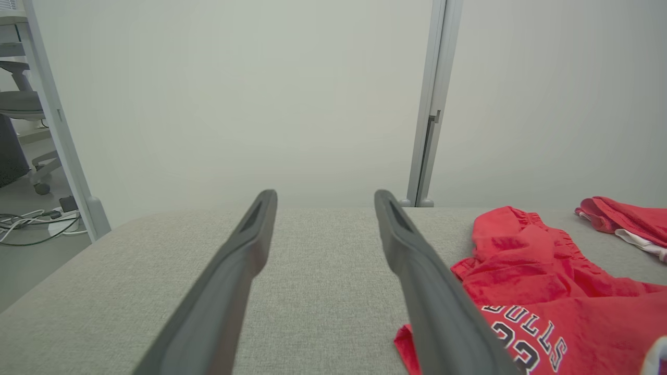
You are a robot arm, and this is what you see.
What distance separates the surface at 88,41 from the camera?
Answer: 63.3 cm
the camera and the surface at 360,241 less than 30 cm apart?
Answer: No
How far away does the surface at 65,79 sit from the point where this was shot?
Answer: 67.0 cm
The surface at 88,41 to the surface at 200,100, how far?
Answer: 31.7 cm
